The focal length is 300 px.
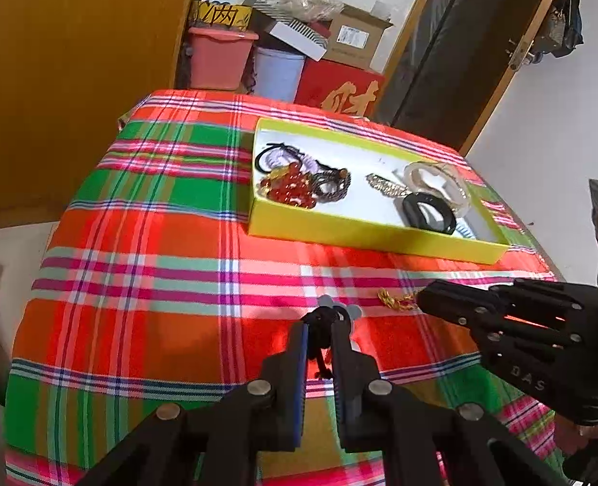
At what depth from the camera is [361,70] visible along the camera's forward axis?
108.4 centimetres

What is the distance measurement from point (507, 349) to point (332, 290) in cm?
12.4

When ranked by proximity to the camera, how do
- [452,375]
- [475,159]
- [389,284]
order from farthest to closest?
[475,159] → [389,284] → [452,375]

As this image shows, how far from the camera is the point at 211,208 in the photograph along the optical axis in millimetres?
231

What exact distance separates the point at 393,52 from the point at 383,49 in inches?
2.42

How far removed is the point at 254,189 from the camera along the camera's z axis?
208 millimetres

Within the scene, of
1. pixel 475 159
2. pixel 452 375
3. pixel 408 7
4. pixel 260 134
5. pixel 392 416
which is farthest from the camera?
pixel 475 159

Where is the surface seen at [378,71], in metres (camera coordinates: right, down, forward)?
(0.376, -0.852, 1.250)

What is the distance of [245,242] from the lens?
21.5cm

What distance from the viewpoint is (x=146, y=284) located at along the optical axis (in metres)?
0.17

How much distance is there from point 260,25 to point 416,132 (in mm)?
1556

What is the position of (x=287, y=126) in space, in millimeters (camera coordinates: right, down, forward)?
(-14, -130, 313)

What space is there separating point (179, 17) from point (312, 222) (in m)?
0.61

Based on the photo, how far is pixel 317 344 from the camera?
0.405ft

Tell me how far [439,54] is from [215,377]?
83.11 inches

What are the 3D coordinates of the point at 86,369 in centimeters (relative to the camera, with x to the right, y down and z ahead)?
(-11.7, 6.7, 12.0)

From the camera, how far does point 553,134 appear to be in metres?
1.22

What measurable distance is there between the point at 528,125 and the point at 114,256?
2.16 meters

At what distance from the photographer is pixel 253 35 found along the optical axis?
2.536ft

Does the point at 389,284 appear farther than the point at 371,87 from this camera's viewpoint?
No

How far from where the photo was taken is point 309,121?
1.346ft

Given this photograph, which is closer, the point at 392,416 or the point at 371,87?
the point at 392,416

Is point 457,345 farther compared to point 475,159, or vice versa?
point 475,159
